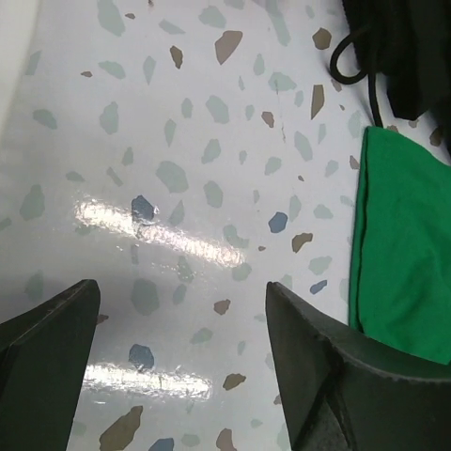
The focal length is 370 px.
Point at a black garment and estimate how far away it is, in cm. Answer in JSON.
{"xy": [432, 46], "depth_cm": 24.2}
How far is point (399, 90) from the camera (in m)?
0.27
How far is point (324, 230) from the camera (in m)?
0.25
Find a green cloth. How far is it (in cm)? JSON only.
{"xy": [424, 268], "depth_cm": 26.2}
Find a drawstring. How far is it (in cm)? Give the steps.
Pixel: (371, 75)
Endpoints: (334, 78), (376, 75)
Apparent span = sqrt((376 - 334)^2 + (78 - 75)^2) = 42 px
Actual span ≈ 3.0 cm
Distance = focal length * actual span / apparent span = 370 * 3.0 / 42 = 26.4 cm
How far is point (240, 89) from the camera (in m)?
0.22
